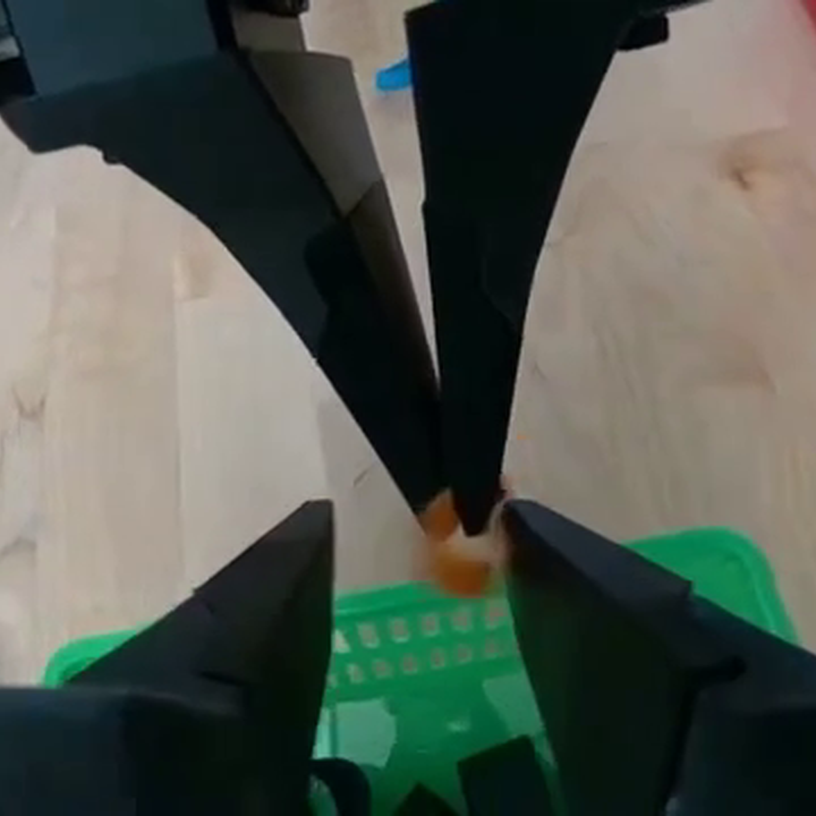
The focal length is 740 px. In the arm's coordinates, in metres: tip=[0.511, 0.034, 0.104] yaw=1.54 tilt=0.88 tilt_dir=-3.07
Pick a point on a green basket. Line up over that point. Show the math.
Green basket: pixel (427, 699)
Where the gripper would land: (441, 641)
Error right in the picture ≈ -0.005 m
Error up in the picture ≈ -0.006 m
Picture right, in the arm's axes = (cos(yaw), sin(yaw)) = (cos(1.54), sin(1.54)) = (0.031, 1.000)
Picture up, in the arm's axes = (-sin(yaw), cos(yaw)) = (-1.000, 0.031)
Move = error right × picture right + error up × picture up = -0.005 × (0.031, 1.000) + (-0.006) × (-1.000, 0.031) = (0.006, -0.005) m
Target = tip + move = (0.511, 0.034) + (0.006, -0.005) = (0.517, 0.029) m
Length of the move = √(0.006² + (-0.005)²) = 0.008 m
Lined up already (within 0.02 m)? 0.008 < 0.02, so yes
